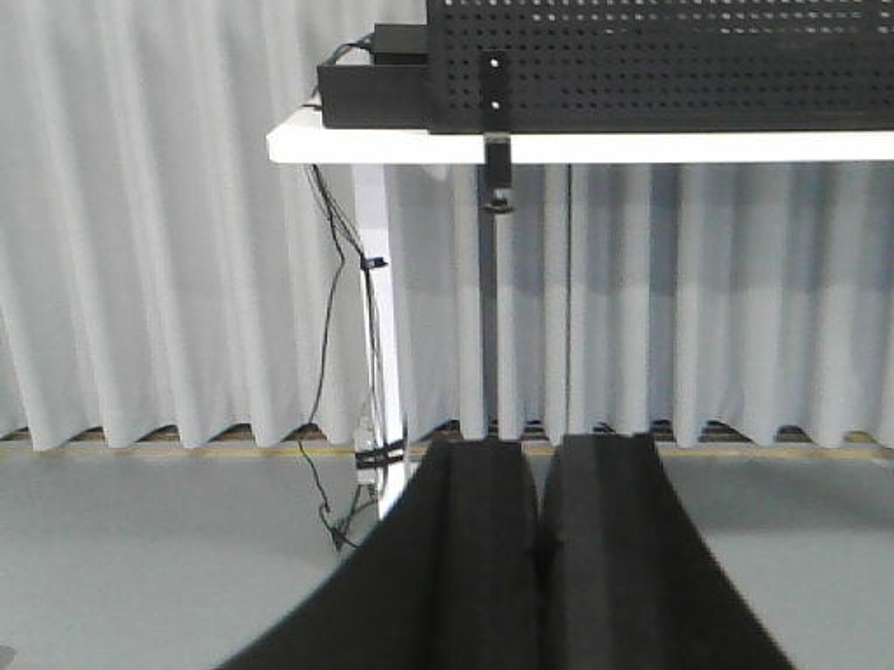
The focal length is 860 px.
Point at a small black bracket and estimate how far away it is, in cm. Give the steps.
Pixel: (492, 60)
Endpoints: (493, 51), (498, 212)
Size in pixels = √((498 - 493)² + (212 - 51)²) = 161 px
Actual size ≈ 17.6 cm
Depth = focal length · actual size / size in pixels = 860 · 17.6 / 161 = 94.0 cm
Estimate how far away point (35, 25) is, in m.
1.579
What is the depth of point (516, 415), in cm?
185.5
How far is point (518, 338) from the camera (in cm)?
180.9
